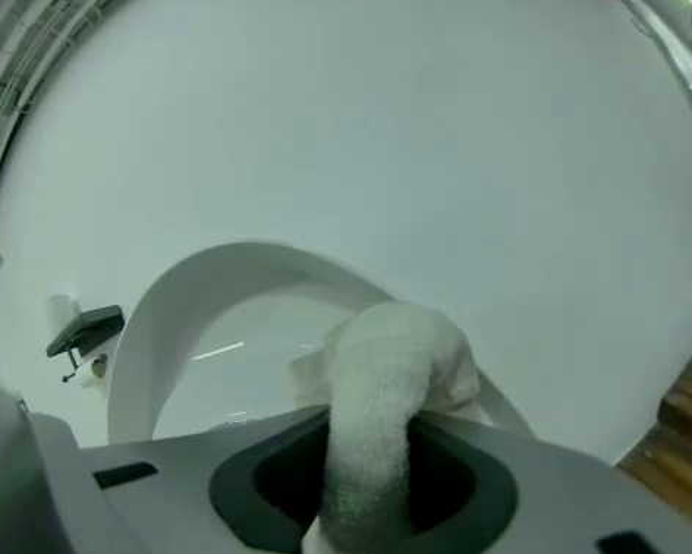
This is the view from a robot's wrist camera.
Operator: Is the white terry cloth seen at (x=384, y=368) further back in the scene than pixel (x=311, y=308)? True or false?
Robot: False.
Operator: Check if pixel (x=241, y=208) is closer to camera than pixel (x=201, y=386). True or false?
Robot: False.
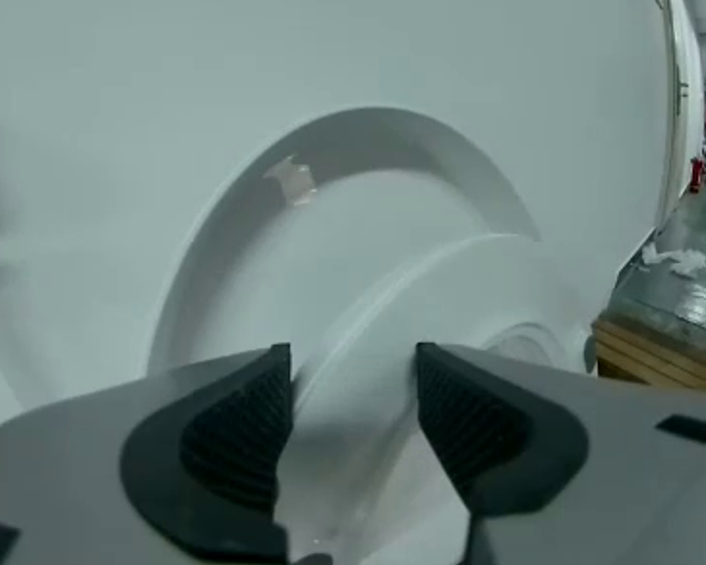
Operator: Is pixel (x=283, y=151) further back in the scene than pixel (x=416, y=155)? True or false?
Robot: False.
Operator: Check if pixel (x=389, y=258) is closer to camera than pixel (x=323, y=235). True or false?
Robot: False.
